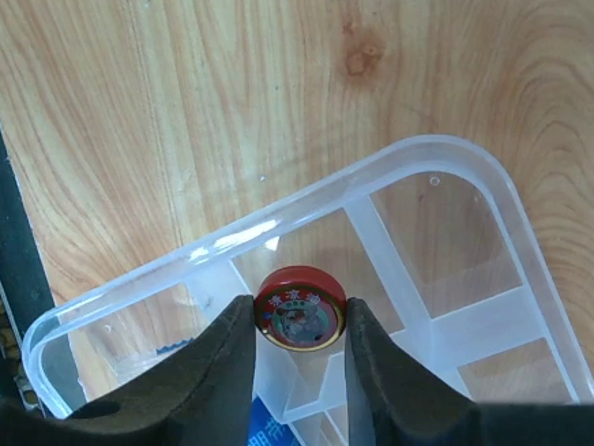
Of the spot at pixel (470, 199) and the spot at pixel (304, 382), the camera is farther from the spot at pixel (304, 382).
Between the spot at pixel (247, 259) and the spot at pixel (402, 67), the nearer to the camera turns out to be the spot at pixel (402, 67).
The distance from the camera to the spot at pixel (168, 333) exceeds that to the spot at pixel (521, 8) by 5.6 cm.
